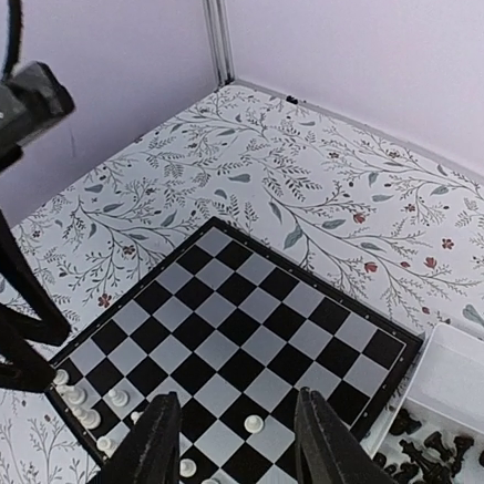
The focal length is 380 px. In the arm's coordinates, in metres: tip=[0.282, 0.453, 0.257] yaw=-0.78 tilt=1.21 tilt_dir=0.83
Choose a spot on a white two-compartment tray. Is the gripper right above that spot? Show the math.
White two-compartment tray: pixel (469, 389)
Going straight down, the gripper lands at: (273, 474)
Offset right in the image ≈ 0.191 m
Offset up in the image ≈ 0.048 m
Image right, in the arm's axes = (cos(yaw), sin(yaw)) = (cos(-0.78), sin(-0.78)) = (0.711, -0.703)
Image up, in the arm's axes = (-sin(yaw), cos(yaw)) = (0.703, 0.711)
Move = offset right × image right + offset up × image up = 0.191 × (0.711, -0.703) + 0.048 × (0.703, 0.711) = (0.170, -0.100) m
New position = tip + move = (0.282, 0.453) + (0.170, -0.100) = (0.452, 0.353) m
Distance to move = √(0.170² + (-0.100)²) = 0.197 m
Lined up (within 0.02 m)? 0.197 ≥ 0.02, so no
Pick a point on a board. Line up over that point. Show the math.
Board: pixel (227, 328)
Going straight down, the gripper lands at: (273, 474)
Offset right in the image ≈ -0.036 m
Offset up in the image ≈ 0.143 m
Image right, in the arm's axes = (cos(yaw), sin(yaw)) = (cos(-0.78), sin(-0.78)) = (0.711, -0.703)
Image up, in the arm's axes = (-sin(yaw), cos(yaw)) = (0.703, 0.711)
Move = offset right × image right + offset up × image up = -0.036 × (0.711, -0.703) + 0.143 × (0.703, 0.711) = (0.075, 0.127) m
New position = tip + move = (0.282, 0.453) + (0.075, 0.127) = (0.357, 0.580) m
Distance to move = √(0.075² + 0.127²) = 0.147 m
Lined up before moving (within 0.02 m)? 0.147 ≥ 0.02, so no
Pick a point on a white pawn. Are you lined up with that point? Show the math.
White pawn: pixel (120, 398)
Going straight down, the gripper lands at: (273, 474)
Offset right in the image ≈ -0.136 m
Offset up in the image ≈ 0.071 m
Image right, in the arm's axes = (cos(yaw), sin(yaw)) = (cos(-0.78), sin(-0.78)) = (0.711, -0.703)
Image up, in the arm's axes = (-sin(yaw), cos(yaw)) = (0.703, 0.711)
Move = offset right × image right + offset up × image up = -0.136 × (0.711, -0.703) + 0.071 × (0.703, 0.711) = (-0.047, 0.146) m
New position = tip + move = (0.282, 0.453) + (-0.047, 0.146) = (0.235, 0.599) m
Distance to move = √((-0.047)² + 0.146²) = 0.153 m
Lined up (within 0.02 m)? 0.153 ≥ 0.02, so no
